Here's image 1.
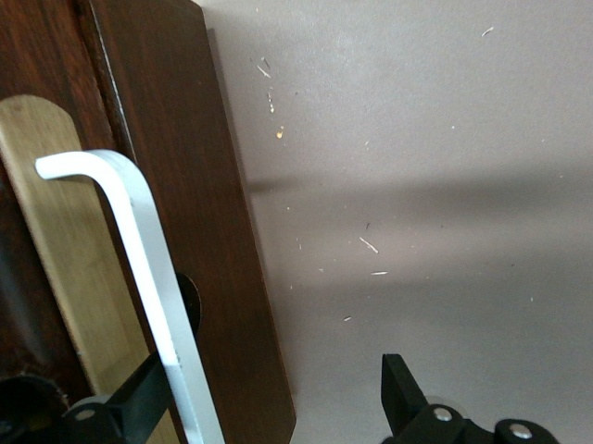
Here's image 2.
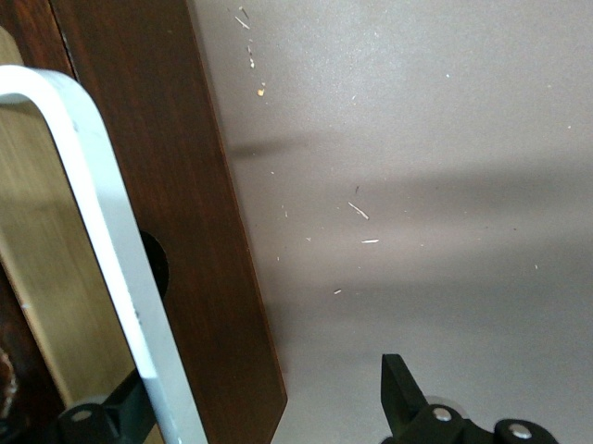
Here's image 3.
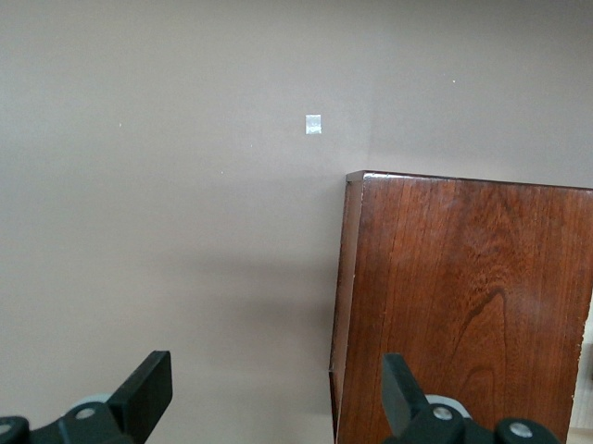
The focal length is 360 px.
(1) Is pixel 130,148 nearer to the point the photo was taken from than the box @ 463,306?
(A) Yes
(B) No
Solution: B
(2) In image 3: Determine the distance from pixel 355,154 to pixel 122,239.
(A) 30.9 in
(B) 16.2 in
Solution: B
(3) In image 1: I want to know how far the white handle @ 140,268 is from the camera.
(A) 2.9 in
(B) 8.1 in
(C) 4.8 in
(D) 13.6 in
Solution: C
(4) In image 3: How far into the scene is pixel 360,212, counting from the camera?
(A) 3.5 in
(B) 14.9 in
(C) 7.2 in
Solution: B
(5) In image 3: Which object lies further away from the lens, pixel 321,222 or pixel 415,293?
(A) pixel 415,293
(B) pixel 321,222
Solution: B
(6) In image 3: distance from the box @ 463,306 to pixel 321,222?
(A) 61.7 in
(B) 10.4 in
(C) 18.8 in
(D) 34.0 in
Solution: B
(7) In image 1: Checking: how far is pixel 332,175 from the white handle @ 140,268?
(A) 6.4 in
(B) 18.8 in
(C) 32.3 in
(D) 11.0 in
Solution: A
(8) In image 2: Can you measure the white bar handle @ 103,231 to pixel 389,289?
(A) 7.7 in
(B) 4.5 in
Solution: A
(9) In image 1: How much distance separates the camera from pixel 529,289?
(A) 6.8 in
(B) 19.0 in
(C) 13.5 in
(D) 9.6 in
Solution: D
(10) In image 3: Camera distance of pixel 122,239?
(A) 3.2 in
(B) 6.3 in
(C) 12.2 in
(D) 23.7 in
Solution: D
